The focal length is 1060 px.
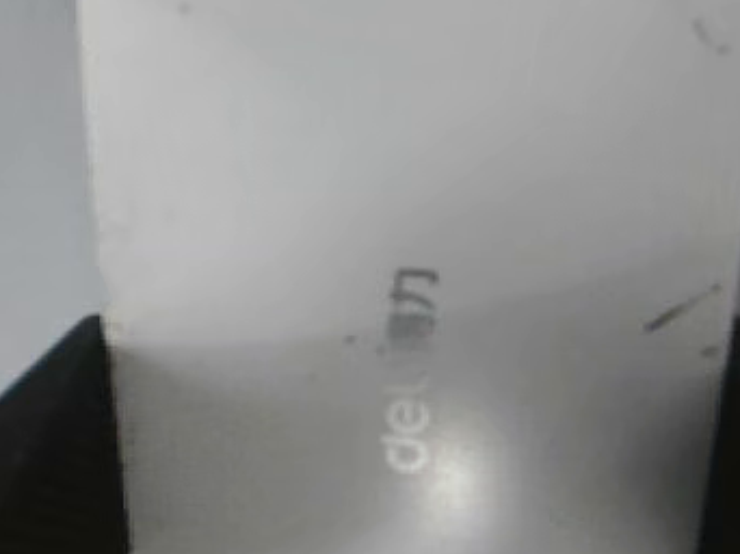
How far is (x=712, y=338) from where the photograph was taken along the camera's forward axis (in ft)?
0.323

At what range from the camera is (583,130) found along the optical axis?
90mm

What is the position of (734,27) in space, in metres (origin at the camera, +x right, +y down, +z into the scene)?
(0.030, -0.021, 0.085)

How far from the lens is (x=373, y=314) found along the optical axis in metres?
0.100

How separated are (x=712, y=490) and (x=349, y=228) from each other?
0.045 meters

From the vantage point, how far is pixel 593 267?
0.096 m

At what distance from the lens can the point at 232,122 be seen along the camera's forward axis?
93 millimetres

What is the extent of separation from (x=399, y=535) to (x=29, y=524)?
0.038 m

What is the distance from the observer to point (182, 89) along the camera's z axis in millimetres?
92

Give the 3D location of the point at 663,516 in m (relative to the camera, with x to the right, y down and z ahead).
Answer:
(0.029, 0.023, 0.108)

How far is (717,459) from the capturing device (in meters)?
0.105

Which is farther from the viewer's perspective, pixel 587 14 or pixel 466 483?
pixel 466 483

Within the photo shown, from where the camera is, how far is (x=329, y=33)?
8.8cm

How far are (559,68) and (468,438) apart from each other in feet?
0.124

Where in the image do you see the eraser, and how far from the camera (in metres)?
(425, 111), 0.091 metres
